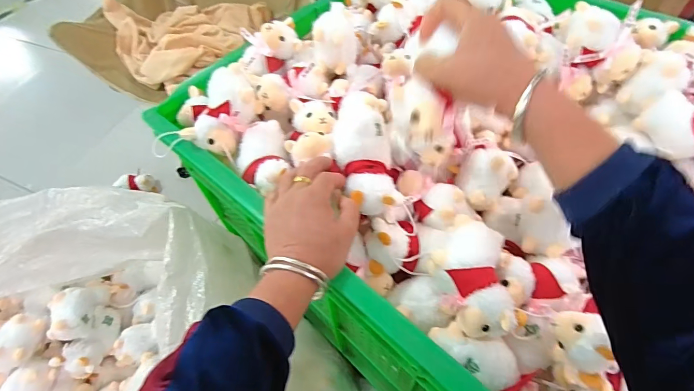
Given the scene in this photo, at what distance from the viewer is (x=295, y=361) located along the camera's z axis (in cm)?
63.2

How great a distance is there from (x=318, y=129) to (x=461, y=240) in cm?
22.3

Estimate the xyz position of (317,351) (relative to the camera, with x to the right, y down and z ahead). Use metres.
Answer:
(-0.052, 0.276, 0.666)

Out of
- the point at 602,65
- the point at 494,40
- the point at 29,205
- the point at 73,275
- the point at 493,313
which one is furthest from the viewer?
the point at 29,205

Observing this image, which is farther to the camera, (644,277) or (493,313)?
(493,313)

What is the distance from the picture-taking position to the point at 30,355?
0.617 metres

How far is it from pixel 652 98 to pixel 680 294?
38.9 cm

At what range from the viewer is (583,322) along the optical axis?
1.168ft

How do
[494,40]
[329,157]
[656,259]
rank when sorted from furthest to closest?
[329,157] → [494,40] → [656,259]

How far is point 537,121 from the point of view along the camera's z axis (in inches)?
11.40

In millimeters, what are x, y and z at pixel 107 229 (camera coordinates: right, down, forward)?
(-377, 54, 591)

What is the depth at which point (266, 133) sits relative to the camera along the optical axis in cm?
47.8

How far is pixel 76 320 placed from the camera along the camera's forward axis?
64.2cm

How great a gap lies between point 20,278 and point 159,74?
1.507ft

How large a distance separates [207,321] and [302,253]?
102mm

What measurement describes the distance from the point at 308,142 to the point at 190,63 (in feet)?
1.630

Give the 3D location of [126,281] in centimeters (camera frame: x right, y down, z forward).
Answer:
(-43.4, 17.0, 73.8)

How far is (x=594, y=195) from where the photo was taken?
270 mm

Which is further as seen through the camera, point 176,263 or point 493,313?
point 176,263

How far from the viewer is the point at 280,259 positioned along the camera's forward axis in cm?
35.8

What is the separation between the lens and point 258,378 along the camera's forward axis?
258mm

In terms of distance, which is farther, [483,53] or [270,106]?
[270,106]

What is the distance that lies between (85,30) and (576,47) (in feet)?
3.118
